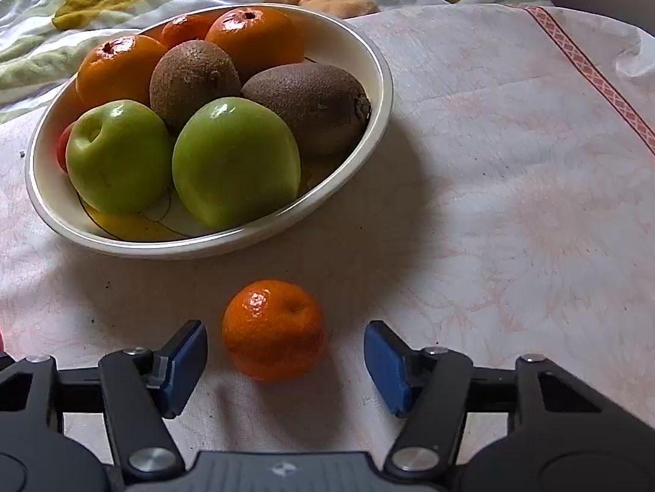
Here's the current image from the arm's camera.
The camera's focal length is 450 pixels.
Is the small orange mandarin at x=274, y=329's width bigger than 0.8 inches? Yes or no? Yes
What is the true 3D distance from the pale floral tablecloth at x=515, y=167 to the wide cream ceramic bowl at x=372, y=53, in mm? Roughly 99 millimetres
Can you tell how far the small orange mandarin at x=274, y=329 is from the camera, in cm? Roughly 13.2 centimetres
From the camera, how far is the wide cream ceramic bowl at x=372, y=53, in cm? Roughly 22.7 centimetres
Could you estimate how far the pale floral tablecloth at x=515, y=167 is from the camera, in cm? Roughly 21.3 centimetres
